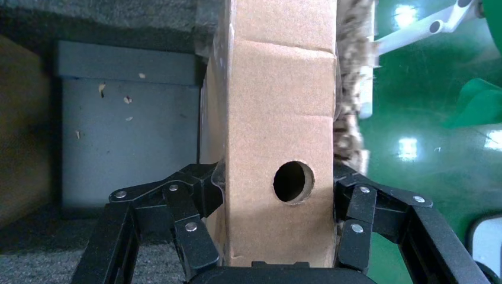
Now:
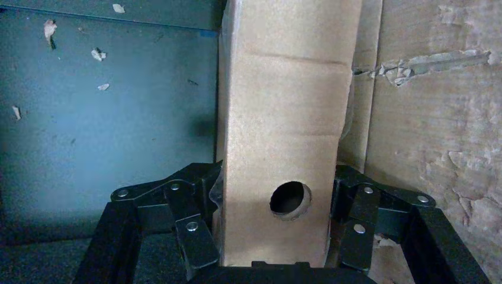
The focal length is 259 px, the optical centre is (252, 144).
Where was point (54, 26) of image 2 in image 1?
[104, 85]
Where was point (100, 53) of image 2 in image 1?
[129, 99]
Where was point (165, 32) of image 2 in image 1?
[167, 86]
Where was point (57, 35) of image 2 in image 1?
[105, 90]
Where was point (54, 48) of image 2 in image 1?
[103, 97]
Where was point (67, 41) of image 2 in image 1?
[110, 93]
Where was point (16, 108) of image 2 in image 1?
[77, 132]
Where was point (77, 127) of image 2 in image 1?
[111, 143]
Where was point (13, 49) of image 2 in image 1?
[81, 99]
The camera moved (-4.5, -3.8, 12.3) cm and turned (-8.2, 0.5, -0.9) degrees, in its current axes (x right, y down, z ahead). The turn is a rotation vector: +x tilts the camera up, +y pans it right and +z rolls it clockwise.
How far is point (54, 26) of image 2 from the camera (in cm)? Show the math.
Match in image 1: (104, 85)
Lens distortion: small
With the camera's turn undone = (104, 85) rotated by (8.2, -0.5, 0.9) degrees = (95, 41)
Shift in x = 95 - 54 = 41 px
Pixels from centre = 95 - 252 = -157 px
Depth = (focal length * move right - pixels from centre * move ahead) / shift = (259 * (-4.5) - (-157) * 12.3) / 41 = (-1165.5 - (-1931.1)) / 41 = 765.6 / 41 = 18.7 cm
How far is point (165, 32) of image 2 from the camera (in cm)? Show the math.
Match in image 1: (167, 86)
Lens distortion: small
With the camera's turn undone = (167, 86) rotated by (8.2, -0.5, 0.9) degrees = (162, 44)
Shift in y = 44 - 32 = 12 px
Pixels from centre = 44 - 144 = -100 px
Depth = (focal length * move down - pixels from centre * move ahead) / shift = (259 * (-3.8) - (-100) * 12.3) / 12 = (-984.2 - (-1230)) / 12 = 245.8 / 12 = 20.5 cm
